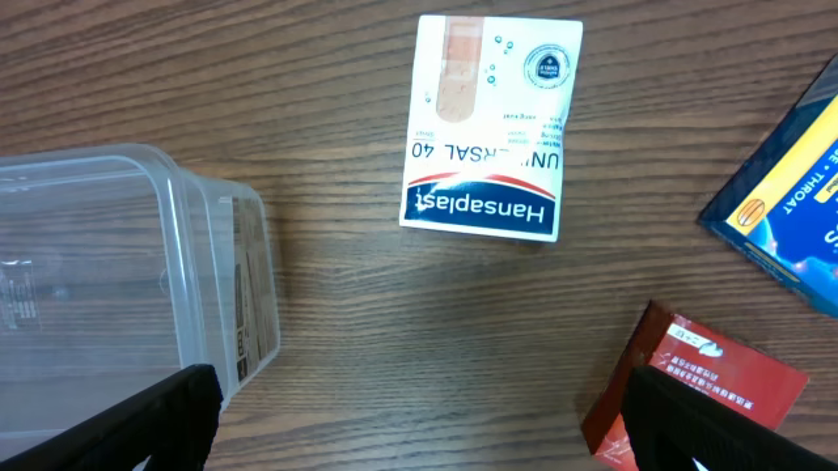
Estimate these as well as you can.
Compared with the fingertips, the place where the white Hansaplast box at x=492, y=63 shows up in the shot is higher.
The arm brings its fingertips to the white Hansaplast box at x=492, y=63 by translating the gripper 3.7 centimetres to the right, 6.1 centimetres up and 15.0 centimetres forward.
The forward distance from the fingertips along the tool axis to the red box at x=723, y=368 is 9.1 centimetres.
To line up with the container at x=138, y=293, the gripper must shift left.
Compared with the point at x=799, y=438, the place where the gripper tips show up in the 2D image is higher.
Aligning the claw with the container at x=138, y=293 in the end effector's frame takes 18.3 centimetres to the left and 8.0 centimetres down.
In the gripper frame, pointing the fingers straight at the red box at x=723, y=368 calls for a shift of 15.2 centimetres to the right and 7.6 centimetres down.
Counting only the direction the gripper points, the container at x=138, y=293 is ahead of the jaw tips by 16.2 centimetres.
